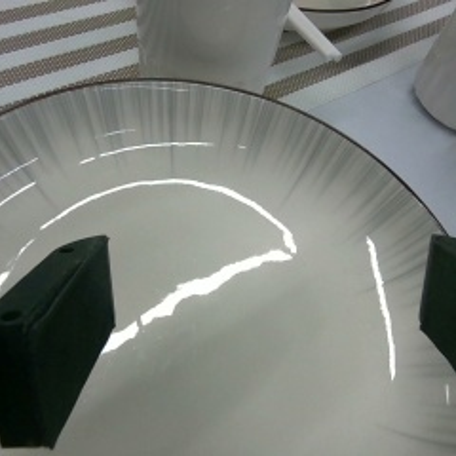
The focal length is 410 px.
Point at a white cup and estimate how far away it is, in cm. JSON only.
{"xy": [209, 40], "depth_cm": 15.6}
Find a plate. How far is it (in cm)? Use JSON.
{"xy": [270, 358], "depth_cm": 14.0}
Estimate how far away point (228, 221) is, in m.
0.164
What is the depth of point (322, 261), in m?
0.160
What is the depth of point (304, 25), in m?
0.198
